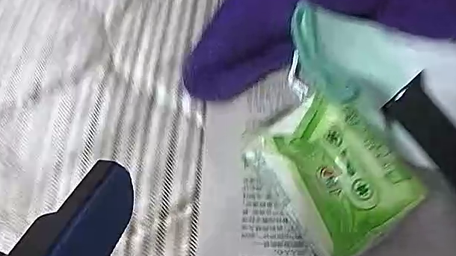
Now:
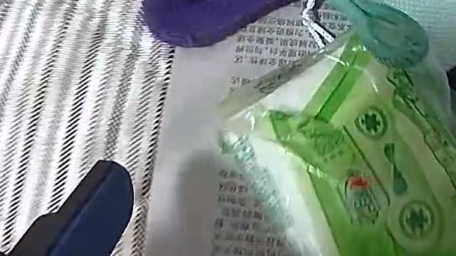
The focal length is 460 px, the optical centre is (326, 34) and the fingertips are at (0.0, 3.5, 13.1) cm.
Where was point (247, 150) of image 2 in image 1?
[260, 161]
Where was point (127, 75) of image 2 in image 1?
[175, 125]
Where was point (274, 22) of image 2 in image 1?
[272, 81]
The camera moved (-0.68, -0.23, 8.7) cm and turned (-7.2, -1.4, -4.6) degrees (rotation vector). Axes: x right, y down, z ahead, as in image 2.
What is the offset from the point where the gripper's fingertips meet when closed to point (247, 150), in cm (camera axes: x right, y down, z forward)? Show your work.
Match in image 1: (260, 161)
Lens distortion: small
Corrected for the turn = (260, 161) rotated by (7.2, 1.4, 4.6) degrees = (266, 95)
Shift in y = 95 - 150 = -55 px
Pixels from centre = 95 - 34 = 61 px
Depth = (focal length * move down - pixels from centre * move ahead) / shift = (460 * (-0.23) - 61 * 8.7) / (-55) = (-105.8 - 530.7) / (-55) = -636.5 / (-55) = 11.6 cm
Right of the camera = (x - centre x) * depth / focal length = (247 - 326) * 11.6 / 460 = -2.0 cm
Down from the camera = (y - centre y) * depth / focal length = (150 - 34) * 11.6 / 460 = 2.9 cm
Offset = (right, down, depth) - fingertips = (-2.0, 2.9, 11.6) - (0.0, 3.5, 13.1) = (-2.0, -0.6, -1.5) cm
Would the fingertips close on that exact spot? maybe
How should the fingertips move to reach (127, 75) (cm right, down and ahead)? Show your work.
Match in image 1: (175, 125)
Lens distortion: noticeable, but triangulation still works here
Corrected for the turn = (175, 125) rotated by (7.2, 1.4, 4.6) degrees = (185, 54)
Shift in x = 185 - 127 = 58 px
Pixels from centre = 185 - 326 = -141 px
Depth = (focal length * move right - pixels from centre * move ahead) / shift = (460 * (-0.68) - (-141) * 8.7) / 58 = (-312.8 - (-1226.7)) / 58 = 913.9 / 58 = 15.8 cm
Right of the camera ~ -7.4 cm
Down from the camera ~ 1.5 cm
Offset = (right, down, depth) - fingertips = (-7.4, 1.5, 15.8) - (0.0, 3.5, 13.1) = (-7.4, -2.0, 2.7) cm
Would the fingertips close on that exact spot? no
